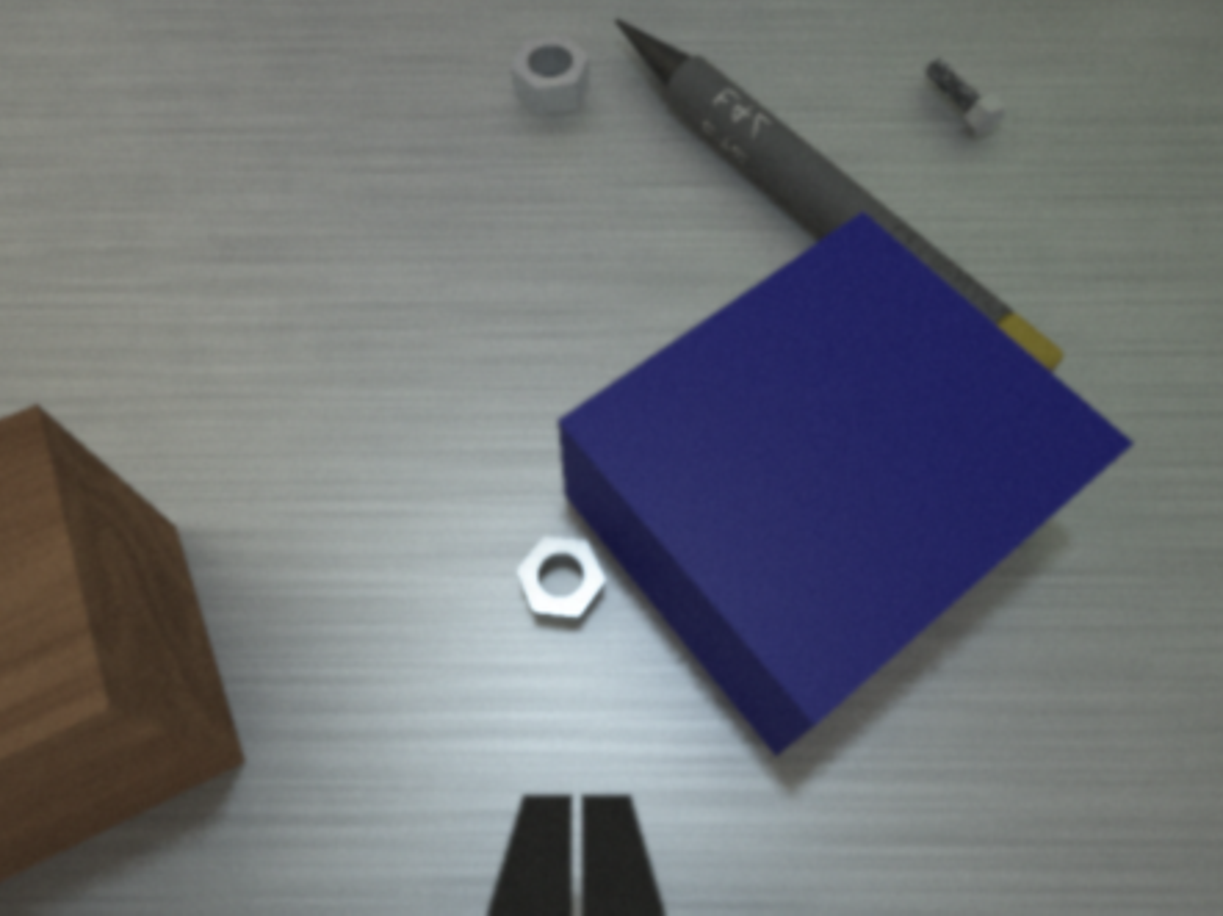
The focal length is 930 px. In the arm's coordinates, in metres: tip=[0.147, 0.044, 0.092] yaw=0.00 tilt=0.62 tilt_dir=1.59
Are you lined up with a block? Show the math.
Block: pixel (825, 471)
Spot straight below the gripper: (582, 838)
Error right in the picture ≈ 0.037 m
Error up in the picture ≈ 0.047 m
Picture right, in the arm's axes = (cos(yaw), sin(yaw)) = (cos(0.00), sin(0.00)) = (1.000, 0.000)
Picture up, in the arm's axes = (-sin(yaw), cos(yaw)) = (0.000, 1.000)
Move = error right × picture right + error up × picture up = 0.037 × (1.000, 0.000) + 0.047 × (0.000, 1.000) = (0.037, 0.047) m
Goal = tip + move = (0.147, 0.044) + (0.037, 0.047) = (0.184, 0.091) m
Distance to move = √(0.037² + 0.047²) = 0.060 m
Lined up (within 0.02 m)? 0.060 ≥ 0.02, so no
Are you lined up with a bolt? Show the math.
Bolt: pixel (967, 98)
Spot straight below the gripper: (582, 838)
Error right in the picture ≈ 0.088 m
Error up in the picture ≈ 0.150 m
Picture right, in the arm's axes = (cos(yaw), sin(yaw)) = (cos(0.00), sin(0.00)) = (1.000, 0.000)
Picture up, in the arm's axes = (-sin(yaw), cos(yaw)) = (0.000, 1.000)
Move = error right × picture right + error up × picture up = 0.088 × (1.000, 0.000) + 0.150 × (0.000, 1.000) = (0.088, 0.150) m
Goal = tip + move = (0.147, 0.044) + (0.088, 0.150) = (0.235, 0.194) m
Distance to move = √(0.088² + 0.150²) = 0.174 m
Lined up (within 0.02 m)? 0.174 ≥ 0.02, so no
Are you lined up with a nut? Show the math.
Nut: pixel (552, 557)
Spot straight below the gripper: (582, 838)
Error right in the picture ≈ -0.005 m
Error up in the picture ≈ 0.043 m
Picture right, in the arm's axes = (cos(yaw), sin(yaw)) = (cos(0.00), sin(0.00)) = (1.000, 0.000)
Picture up, in the arm's axes = (-sin(yaw), cos(yaw)) = (0.000, 1.000)
Move = error right × picture right + error up × picture up = -0.005 × (1.000, 0.000) + 0.043 × (0.000, 1.000) = (-0.005, 0.043) m
Goal = tip + move = (0.147, 0.044) + (-0.005, 0.043) = (0.142, 0.087) m
Distance to move = √((-0.005)² + 0.043²) = 0.043 m
Lined up (within 0.02 m)? 0.043 ≥ 0.02, so no
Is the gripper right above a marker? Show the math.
Marker: pixel (809, 172)
Spot straight below the gripper: (582, 838)
Error right in the picture ≈ 0.048 m
Error up in the picture ≈ 0.123 m
Picture right, in the arm's axes = (cos(yaw), sin(yaw)) = (cos(0.00), sin(0.00)) = (1.000, 0.000)
Picture up, in the arm's axes = (-sin(yaw), cos(yaw)) = (0.000, 1.000)
Move = error right × picture right + error up × picture up = 0.048 × (1.000, 0.000) + 0.123 × (0.000, 1.000) = (0.048, 0.123) m
Goal = tip + move = (0.147, 0.044) + (0.048, 0.123) = (0.195, 0.167) m
Distance to move = √(0.048² + 0.123²) = 0.132 m
Lined up (within 0.02 m)? 0.132 ≥ 0.02, so no
